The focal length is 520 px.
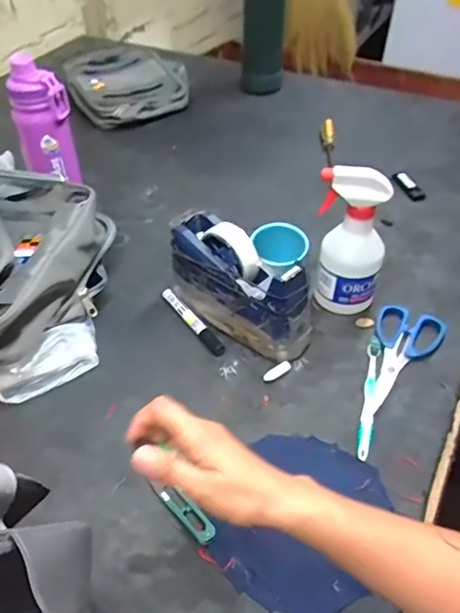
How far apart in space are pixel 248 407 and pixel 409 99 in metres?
0.813

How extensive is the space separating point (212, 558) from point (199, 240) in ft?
1.200

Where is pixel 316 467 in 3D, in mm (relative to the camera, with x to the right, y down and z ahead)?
(89, 166, 527)

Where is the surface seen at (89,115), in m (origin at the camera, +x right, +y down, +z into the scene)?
(-0.297, -0.401, 1.113)

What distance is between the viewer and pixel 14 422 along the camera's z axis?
563mm

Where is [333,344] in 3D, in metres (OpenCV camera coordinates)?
(0.131, 0.049, 0.659)

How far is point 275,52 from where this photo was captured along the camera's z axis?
1175 millimetres

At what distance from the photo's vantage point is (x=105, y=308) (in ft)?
2.285

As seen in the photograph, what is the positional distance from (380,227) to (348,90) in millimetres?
481

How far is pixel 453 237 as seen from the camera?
34.29 inches

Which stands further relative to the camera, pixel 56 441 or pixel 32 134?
pixel 32 134

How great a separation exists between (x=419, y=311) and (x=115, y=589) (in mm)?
500

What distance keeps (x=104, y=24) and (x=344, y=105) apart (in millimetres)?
759

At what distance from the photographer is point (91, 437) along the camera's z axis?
561 millimetres

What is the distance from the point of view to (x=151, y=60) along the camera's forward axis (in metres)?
1.225

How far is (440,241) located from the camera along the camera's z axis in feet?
2.820

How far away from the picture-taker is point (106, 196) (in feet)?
3.049

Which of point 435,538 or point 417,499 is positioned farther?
point 417,499

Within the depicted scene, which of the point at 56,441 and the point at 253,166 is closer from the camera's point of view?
the point at 56,441

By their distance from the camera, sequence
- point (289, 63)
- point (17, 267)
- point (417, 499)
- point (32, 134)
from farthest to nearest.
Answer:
1. point (289, 63)
2. point (32, 134)
3. point (17, 267)
4. point (417, 499)

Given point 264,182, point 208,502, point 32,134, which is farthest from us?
point 264,182

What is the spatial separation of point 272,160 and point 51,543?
771mm

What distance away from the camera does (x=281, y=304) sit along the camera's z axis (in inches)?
23.12
